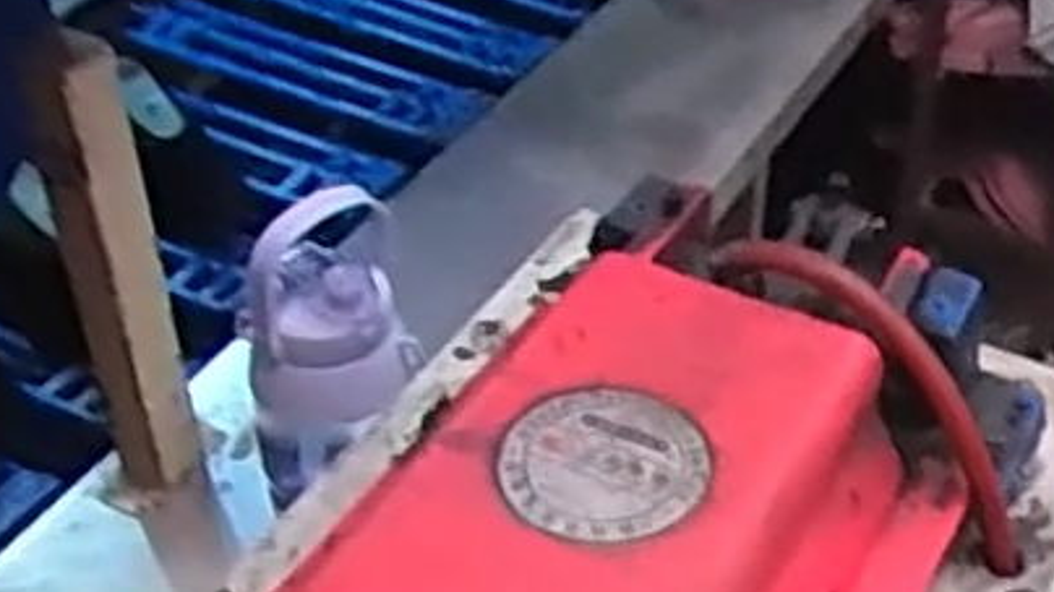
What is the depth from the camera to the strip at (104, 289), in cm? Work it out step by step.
Edges: (57, 28), (166, 492)
Physical span parallel to the image plane ≈ 30.0 cm
Apparent span = √((166 − 57)² + (492 − 28)²) = 477 px
Focal length ≈ 1590 px
Depth = focal length × physical span ÷ apparent span = 1590 × 30.0 ÷ 477 = 100.0 cm
